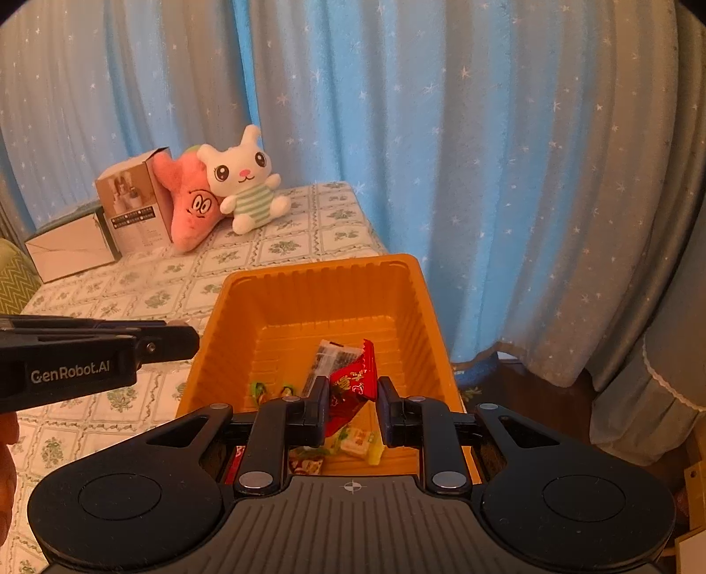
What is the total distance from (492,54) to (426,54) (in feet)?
0.484

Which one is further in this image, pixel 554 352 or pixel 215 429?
pixel 554 352

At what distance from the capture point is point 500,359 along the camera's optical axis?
124.0 centimetres

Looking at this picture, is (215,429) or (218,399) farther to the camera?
(218,399)

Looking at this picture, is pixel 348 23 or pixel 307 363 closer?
pixel 307 363

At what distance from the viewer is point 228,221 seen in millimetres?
639

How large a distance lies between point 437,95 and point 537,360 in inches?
38.49

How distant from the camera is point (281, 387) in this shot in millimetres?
308

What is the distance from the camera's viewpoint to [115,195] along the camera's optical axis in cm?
50.9

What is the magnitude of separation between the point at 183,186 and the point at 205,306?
28.7cm

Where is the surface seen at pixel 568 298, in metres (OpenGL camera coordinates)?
(0.695, 0.024, -0.898)

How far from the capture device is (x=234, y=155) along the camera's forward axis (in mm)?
519

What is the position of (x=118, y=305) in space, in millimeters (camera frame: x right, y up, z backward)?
(-388, 1, -454)

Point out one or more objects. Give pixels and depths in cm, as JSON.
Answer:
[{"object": "pink plush star", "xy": [192, 208], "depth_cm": 55.6}, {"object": "brown cardboard box", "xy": [130, 199], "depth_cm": 52.2}, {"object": "red foil packet", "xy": [353, 389], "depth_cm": 13.4}, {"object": "starred blue curtain", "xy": [397, 133], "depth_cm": 70.3}, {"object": "dark striped packet", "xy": [329, 360], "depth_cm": 31.0}, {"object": "white plush rabbit", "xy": [245, 181], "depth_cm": 53.1}]

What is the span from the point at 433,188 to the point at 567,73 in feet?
1.582

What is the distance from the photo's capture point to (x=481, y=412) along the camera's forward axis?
0.084m

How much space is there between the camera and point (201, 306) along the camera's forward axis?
1.408 ft

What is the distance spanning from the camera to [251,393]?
300 mm
